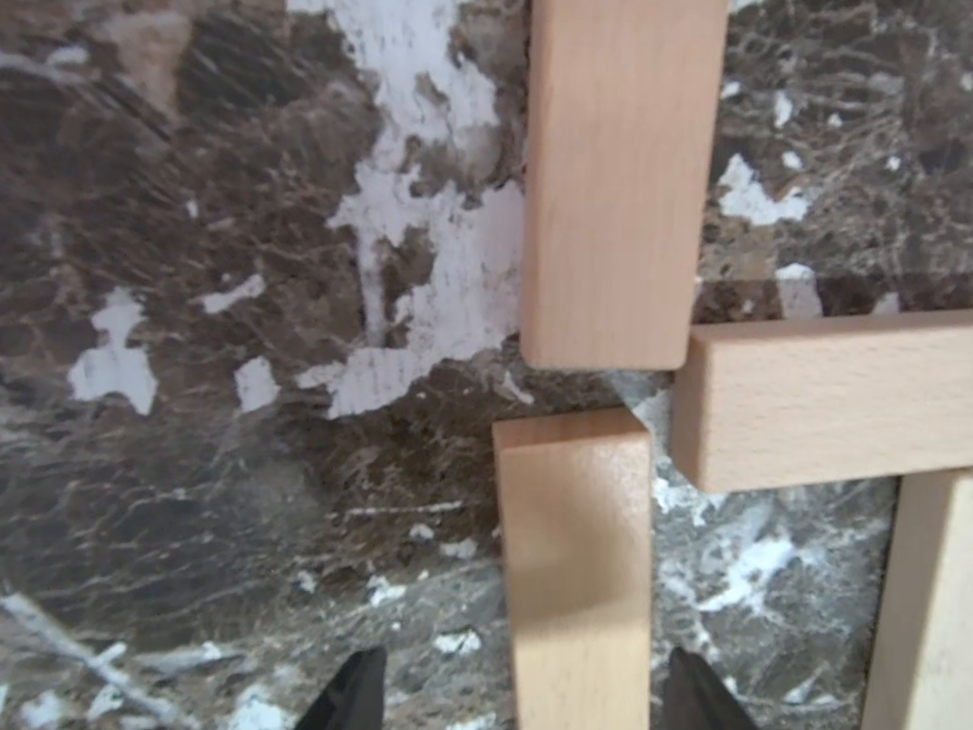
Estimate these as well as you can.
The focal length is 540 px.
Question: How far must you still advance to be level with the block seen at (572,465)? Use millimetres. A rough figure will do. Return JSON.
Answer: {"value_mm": 20}

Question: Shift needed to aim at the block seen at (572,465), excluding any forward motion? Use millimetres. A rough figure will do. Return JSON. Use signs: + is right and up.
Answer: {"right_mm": 9, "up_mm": 29}

